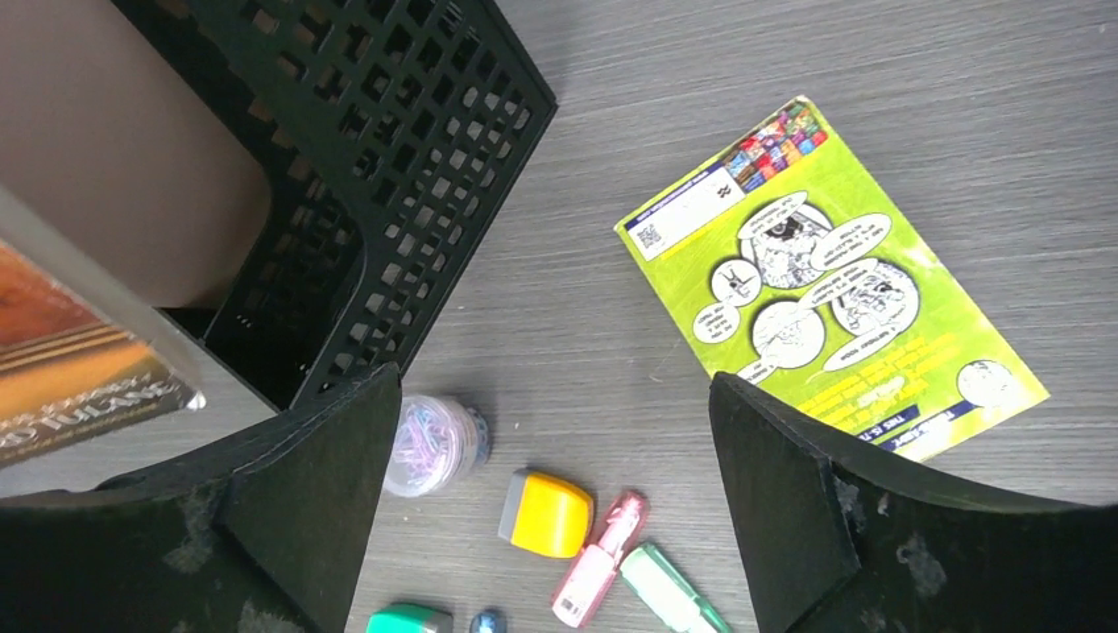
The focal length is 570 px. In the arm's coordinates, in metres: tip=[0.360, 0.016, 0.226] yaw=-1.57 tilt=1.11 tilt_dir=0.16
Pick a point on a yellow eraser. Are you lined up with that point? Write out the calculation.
Yellow eraser: at (549, 507)
Spot straight below the gripper: (664, 412)
Error right in the picture ≈ -0.066 m
Error up in the picture ≈ -0.056 m
Picture right, in the arm's axes = (cos(yaw), sin(yaw)) = (cos(-1.57), sin(-1.57)) = (0.001, -1.000)
Picture up, in the arm's axes = (-sin(yaw), cos(yaw)) = (1.000, 0.001)
Move = error right * picture right + error up * picture up = -0.066 * (0.001, -1.000) + (-0.056) * (1.000, 0.001) = (-0.056, 0.066) m
New position = tip + move = (0.360, 0.016) + (-0.056, 0.066) = (0.304, 0.082) m
Distance to move = sqrt((-0.056)^2 + 0.066^2) = 0.087 m
Lined up (within 0.02 m)? 0.087 >= 0.02, so no
